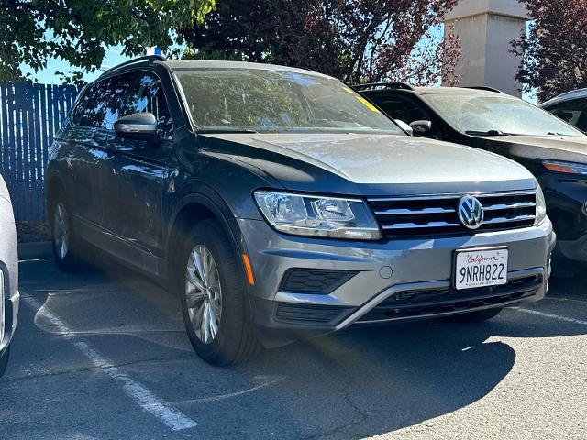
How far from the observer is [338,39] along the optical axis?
10.3m

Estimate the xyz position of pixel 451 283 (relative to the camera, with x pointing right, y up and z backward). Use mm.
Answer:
(789, -318, -3451)

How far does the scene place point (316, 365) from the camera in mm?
3984

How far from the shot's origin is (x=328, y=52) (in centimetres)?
1019

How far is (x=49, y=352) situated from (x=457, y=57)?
8.81m

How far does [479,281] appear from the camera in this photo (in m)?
3.53

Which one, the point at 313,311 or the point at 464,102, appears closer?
the point at 313,311

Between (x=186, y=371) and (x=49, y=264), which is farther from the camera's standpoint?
(x=49, y=264)

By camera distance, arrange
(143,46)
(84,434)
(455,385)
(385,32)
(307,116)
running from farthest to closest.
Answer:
(385,32)
(143,46)
(307,116)
(455,385)
(84,434)

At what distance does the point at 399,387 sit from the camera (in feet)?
12.0

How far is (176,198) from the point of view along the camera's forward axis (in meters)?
4.11

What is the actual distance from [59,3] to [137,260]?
18.3 feet

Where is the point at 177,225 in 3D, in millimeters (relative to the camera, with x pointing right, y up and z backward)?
(-693, -36, -4137)

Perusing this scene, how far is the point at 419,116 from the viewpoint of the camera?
6.56 meters

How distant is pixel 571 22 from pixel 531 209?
35.4 feet

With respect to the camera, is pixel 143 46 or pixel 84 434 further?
pixel 143 46

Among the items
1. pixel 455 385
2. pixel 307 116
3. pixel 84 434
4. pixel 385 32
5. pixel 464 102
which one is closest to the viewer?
pixel 84 434

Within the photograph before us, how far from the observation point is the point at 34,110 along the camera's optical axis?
8.80 m

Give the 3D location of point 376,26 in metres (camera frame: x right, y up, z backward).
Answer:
(1.23, 2.87, -10.24)

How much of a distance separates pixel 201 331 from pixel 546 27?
477 inches

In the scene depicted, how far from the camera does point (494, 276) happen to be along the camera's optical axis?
3.59 m

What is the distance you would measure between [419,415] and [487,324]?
1.70 metres

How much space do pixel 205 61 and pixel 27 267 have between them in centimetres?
319
